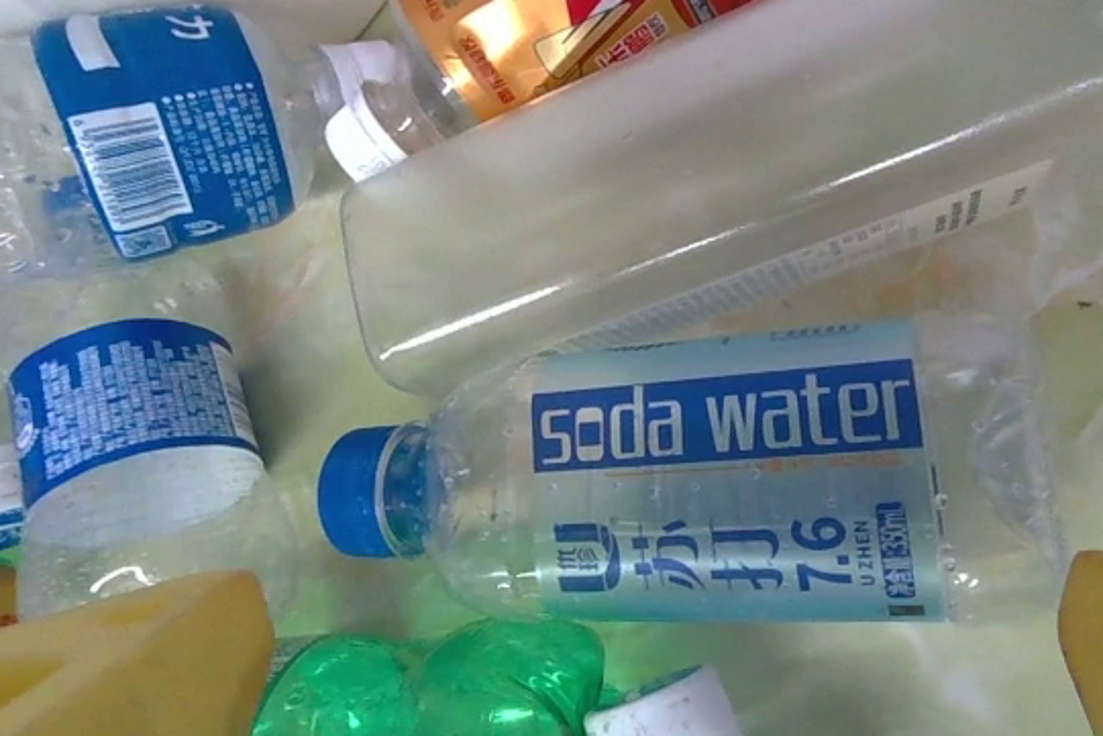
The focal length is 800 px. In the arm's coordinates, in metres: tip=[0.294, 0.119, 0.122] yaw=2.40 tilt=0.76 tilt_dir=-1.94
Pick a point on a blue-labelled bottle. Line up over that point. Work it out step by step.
Blue-labelled bottle: at (853, 471)
Where the gripper would land: (762, 567)
Gap right in the image ≈ 0.018 m
Gap up in the image ≈ 0.016 m
Image right, in the arm's axes = (cos(yaw), sin(yaw)) = (cos(2.40), sin(2.40)) = (-0.737, 0.675)
Image up, in the arm's axes = (-sin(yaw), cos(yaw)) = (-0.675, -0.737)
Move = gap right × image right + gap up × image up = 0.018 × (-0.737, 0.675) + 0.016 × (-0.675, -0.737) = (-0.024, 0.000) m
Target = tip + move = (0.294, 0.119) + (-0.024, 0.000) = (0.270, 0.119) m
Length of the move = √((-0.024)² + 0.000²) = 0.024 m
Lined up before the move (within 0.02 m)? 0.024 ≥ 0.02, so no
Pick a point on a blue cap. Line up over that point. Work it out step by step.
Blue cap: at (372, 478)
Where the gripper would land: (762, 567)
Gap right in the image ≈ -0.094 m
Gap up in the image ≈ 0.020 m
Image right, in the arm's axes = (cos(yaw), sin(yaw)) = (cos(2.40), sin(2.40)) = (-0.737, 0.675)
Image up, in the arm's axes = (-sin(yaw), cos(yaw)) = (-0.675, -0.737)
Move = gap right × image right + gap up × image up = -0.094 × (-0.737, 0.675) + 0.020 × (-0.675, -0.737) = (0.056, -0.078) m
Target = tip + move = (0.294, 0.119) + (0.056, -0.078) = (0.350, 0.041) m
Length of the move = √(0.056² + (-0.078)²) = 0.096 m
Lined up before the move (within 0.02 m)? 0.096 ≥ 0.02, so no
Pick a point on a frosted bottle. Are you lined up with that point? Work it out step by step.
Frosted bottle: at (894, 100)
Where the gripper would land: (762, 567)
Gap right in the image ≈ 0.031 m
Gap up in the image ≈ 0.087 m
Image right, in the arm's axes = (cos(yaw), sin(yaw)) = (cos(2.40), sin(2.40)) = (-0.737, 0.675)
Image up, in the arm's axes = (-sin(yaw), cos(yaw)) = (-0.675, -0.737)
Move = gap right × image right + gap up × image up = 0.031 × (-0.737, 0.675) + 0.087 × (-0.675, -0.737) = (-0.082, -0.043) m
Target = tip + move = (0.294, 0.119) + (-0.082, -0.043) = (0.212, 0.076) m
Length of the move = √((-0.082)² + (-0.043)²) = 0.093 m
Lined up (within 0.02 m)? 0.093 ≥ 0.02, so no
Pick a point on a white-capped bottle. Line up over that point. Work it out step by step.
White-capped bottle: at (145, 484)
Where the gripper would land: (762, 567)
Gap right in the image ≈ -0.153 m
Gap up in the image ≈ 0.019 m
Image right, in the arm's axes = (cos(yaw), sin(yaw)) = (cos(2.40), sin(2.40)) = (-0.737, 0.675)
Image up, in the arm's axes = (-sin(yaw), cos(yaw)) = (-0.675, -0.737)
Move = gap right × image right + gap up × image up = -0.153 × (-0.737, 0.675) + 0.019 × (-0.675, -0.737) = (0.100, -0.117) m
Target = tip + move = (0.294, 0.119) + (0.100, -0.117) = (0.394, 0.002) m
Length of the move = √(0.100² + (-0.117)²) = 0.154 m
Lined up before the move (within 0.02 m)? 0.154 ≥ 0.02, so no
